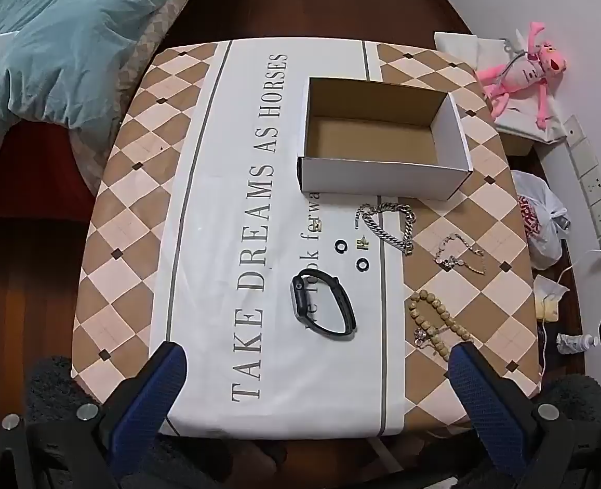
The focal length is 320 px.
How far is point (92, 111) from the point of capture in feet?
1.228

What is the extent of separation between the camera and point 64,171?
0.467m

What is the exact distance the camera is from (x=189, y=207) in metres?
0.355

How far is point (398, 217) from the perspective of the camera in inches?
13.76

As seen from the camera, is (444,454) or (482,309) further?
(444,454)

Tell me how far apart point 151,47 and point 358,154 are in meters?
0.515

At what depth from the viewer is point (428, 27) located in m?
1.165

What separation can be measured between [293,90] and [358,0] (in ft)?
4.311

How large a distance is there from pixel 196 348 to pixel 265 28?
1.318m

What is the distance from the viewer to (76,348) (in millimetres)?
299

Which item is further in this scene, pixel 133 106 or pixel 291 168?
pixel 133 106

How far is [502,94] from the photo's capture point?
2.467 feet

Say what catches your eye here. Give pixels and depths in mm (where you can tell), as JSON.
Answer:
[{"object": "thin silver bracelet", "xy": [459, 254]}, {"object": "wooden bead bracelet", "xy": [438, 319]}, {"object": "heavy silver chain", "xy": [388, 226]}, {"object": "black smartwatch", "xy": [323, 302], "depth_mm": 319}, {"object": "empty white cardboard box", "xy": [386, 140], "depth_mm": 381}, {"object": "table", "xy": [130, 221], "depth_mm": 350}]

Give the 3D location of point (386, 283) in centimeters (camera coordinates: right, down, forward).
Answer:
(9.0, 4.1, 32.5)

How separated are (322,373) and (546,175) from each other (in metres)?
0.965

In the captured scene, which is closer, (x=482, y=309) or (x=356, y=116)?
(x=482, y=309)

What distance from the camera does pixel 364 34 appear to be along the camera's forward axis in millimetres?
1118

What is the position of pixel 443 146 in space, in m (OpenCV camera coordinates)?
(0.173, -0.120, 0.348)
